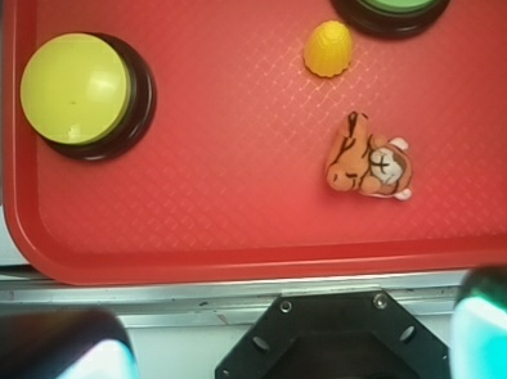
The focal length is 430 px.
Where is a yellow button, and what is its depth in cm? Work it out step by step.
Position in the image: (75, 79)
Edges: (75, 34), (75, 144)
Size in the image = 144 - 34 = 110 px
Real size ~ 6.9 cm
Depth = focal length * real size / size in the image = 430 * 6.9 / 110 = 27.0 cm
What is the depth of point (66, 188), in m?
0.286
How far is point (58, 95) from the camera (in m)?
0.250
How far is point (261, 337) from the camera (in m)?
0.261
